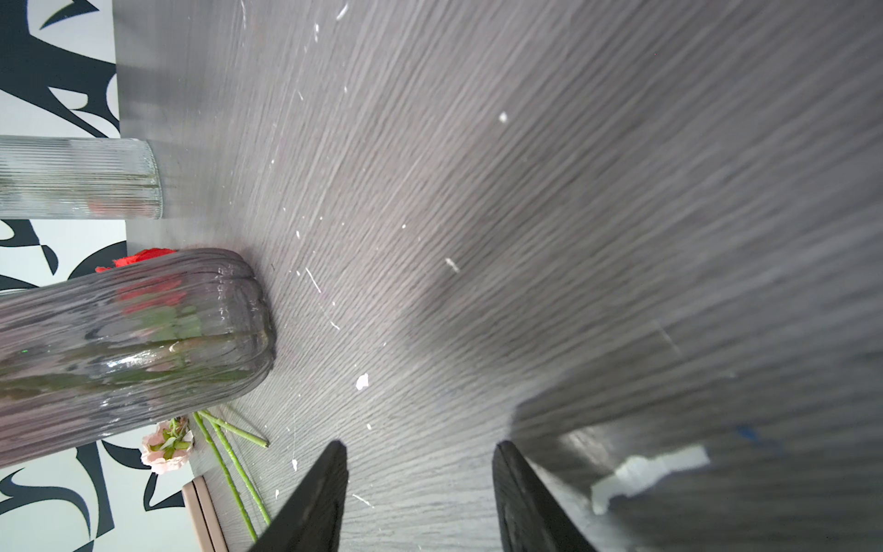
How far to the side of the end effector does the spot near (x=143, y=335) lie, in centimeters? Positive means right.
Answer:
-15.3
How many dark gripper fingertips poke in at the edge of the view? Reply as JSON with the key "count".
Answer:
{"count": 2}
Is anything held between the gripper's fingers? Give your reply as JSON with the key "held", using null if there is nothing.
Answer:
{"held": null}
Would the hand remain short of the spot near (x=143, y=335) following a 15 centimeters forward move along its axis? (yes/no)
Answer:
No.
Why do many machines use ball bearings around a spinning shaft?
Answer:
They cut friction by letting the parts roll instead of slide against each other.
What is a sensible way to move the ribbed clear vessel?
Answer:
Grip gently and keep it upright.
